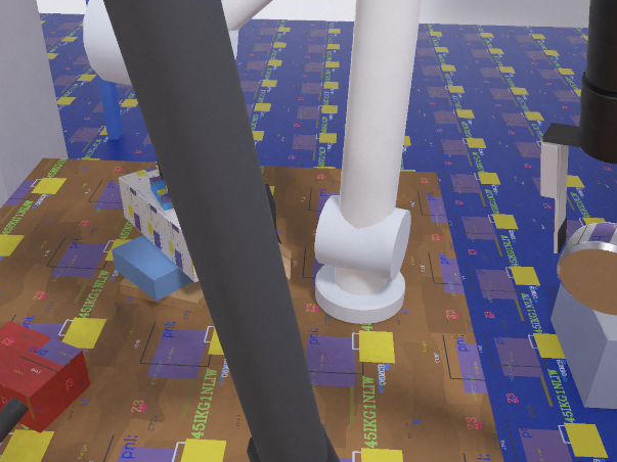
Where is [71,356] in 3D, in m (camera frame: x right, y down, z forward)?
(-0.307, 0.162, 0.865)

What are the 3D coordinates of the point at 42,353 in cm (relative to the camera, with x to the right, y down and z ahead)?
(-34.6, 15.9, 86.8)

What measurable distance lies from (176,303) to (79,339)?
0.502 feet

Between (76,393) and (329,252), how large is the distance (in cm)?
40.1

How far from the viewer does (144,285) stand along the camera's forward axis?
3.411 feet

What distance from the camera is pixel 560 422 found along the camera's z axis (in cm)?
173.4

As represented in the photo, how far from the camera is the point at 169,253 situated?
1.048 metres

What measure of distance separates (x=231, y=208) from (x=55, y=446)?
0.586m

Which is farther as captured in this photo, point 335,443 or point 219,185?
point 335,443

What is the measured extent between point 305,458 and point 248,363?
0.121 metres

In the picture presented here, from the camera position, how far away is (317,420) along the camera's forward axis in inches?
20.99

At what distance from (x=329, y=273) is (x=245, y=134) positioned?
715 millimetres

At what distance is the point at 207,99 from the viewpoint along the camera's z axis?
347 millimetres

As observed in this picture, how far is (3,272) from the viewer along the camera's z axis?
112.4 cm

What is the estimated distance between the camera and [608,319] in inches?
67.21

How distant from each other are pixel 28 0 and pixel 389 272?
165.2 centimetres

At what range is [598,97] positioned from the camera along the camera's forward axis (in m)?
0.465

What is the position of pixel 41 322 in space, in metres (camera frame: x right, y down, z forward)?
(-0.407, 0.140, 1.019)

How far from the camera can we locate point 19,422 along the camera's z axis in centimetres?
85.2

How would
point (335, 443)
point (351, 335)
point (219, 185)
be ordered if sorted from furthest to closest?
point (351, 335) → point (335, 443) → point (219, 185)

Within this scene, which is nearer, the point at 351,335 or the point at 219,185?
the point at 219,185

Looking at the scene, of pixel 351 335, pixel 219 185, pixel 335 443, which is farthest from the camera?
pixel 351 335
